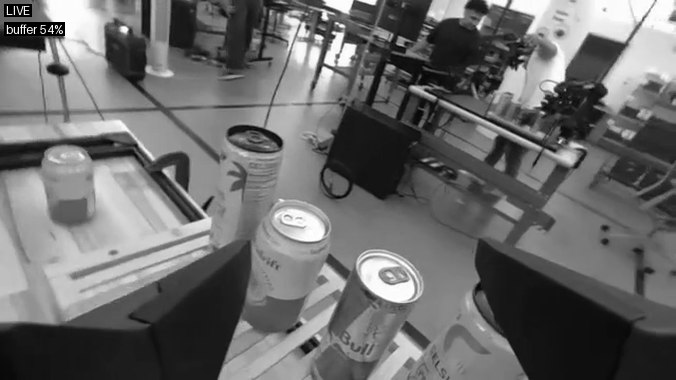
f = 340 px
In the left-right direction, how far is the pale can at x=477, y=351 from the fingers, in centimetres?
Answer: 7.9 to the right
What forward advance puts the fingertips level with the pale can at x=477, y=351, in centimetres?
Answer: 6.8
